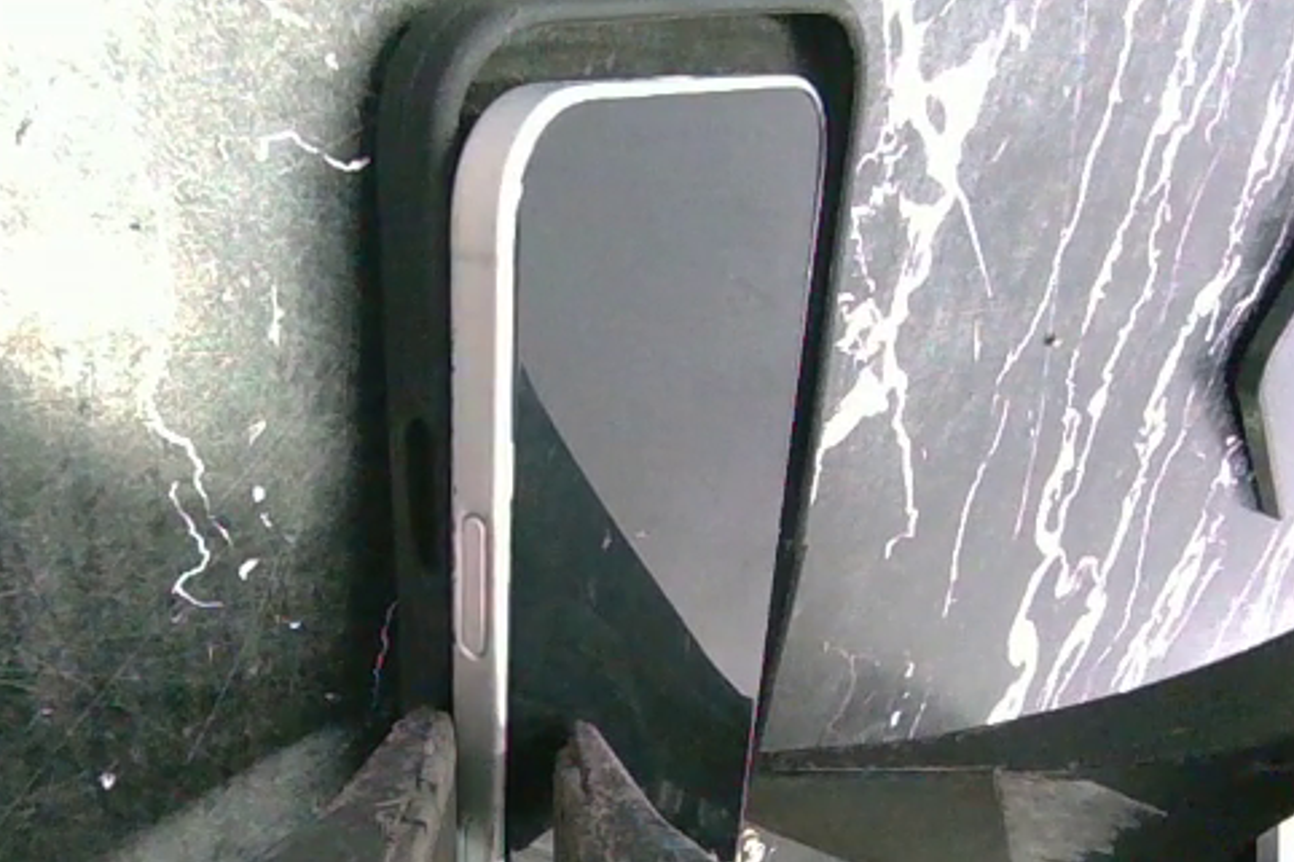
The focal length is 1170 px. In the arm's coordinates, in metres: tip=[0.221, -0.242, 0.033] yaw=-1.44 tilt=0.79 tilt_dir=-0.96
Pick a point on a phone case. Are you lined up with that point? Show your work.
Phone case: at (495, 41)
Spot straight below the gripper: (500, 742)
Error right in the picture ≈ 0.008 m
Error up in the picture ≈ 0.081 m
Picture right, in the arm's axes = (cos(yaw), sin(yaw)) = (cos(-1.44), sin(-1.44)) = (0.130, -0.991)
Picture up, in the arm's axes = (-sin(yaw), cos(yaw)) = (0.991, 0.130)
Move = error right × picture right + error up × picture up = 0.008 × (0.130, -0.991) + 0.081 × (0.991, 0.130) = (0.081, 0.003) m
Goal = tip + move = (0.221, -0.242) + (0.081, 0.003) = (0.302, -0.239) m
Length of the move = √(0.081² + 0.003²) = 0.081 m
Lined up (within 0.02 m)? 0.081 ≥ 0.02, so no
